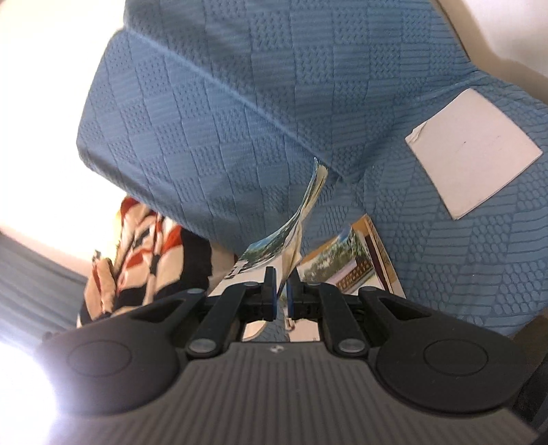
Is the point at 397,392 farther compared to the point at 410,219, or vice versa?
the point at 410,219

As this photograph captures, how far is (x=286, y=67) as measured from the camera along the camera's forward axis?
34.3 cm

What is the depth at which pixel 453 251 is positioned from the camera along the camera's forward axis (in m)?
0.271

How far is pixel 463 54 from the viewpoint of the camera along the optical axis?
309mm

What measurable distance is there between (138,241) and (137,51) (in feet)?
3.080

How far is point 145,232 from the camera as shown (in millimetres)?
1048

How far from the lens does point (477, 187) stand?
266 millimetres

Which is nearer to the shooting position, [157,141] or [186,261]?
[157,141]

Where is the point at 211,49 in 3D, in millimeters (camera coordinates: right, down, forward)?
(-98, -240, 313)

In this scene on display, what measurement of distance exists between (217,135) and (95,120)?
0.923ft

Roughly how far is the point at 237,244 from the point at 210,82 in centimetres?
41.9

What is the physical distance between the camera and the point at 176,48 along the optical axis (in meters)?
0.301

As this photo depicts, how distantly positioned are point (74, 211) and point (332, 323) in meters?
2.608

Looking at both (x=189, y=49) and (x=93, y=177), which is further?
(x=93, y=177)

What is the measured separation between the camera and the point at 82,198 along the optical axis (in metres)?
1.728

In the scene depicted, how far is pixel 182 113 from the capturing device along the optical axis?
1.362ft

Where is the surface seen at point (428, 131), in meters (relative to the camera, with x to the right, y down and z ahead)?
(0.265, -0.137, 0.367)

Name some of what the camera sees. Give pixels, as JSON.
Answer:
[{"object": "booklet page", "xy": [295, 219]}]
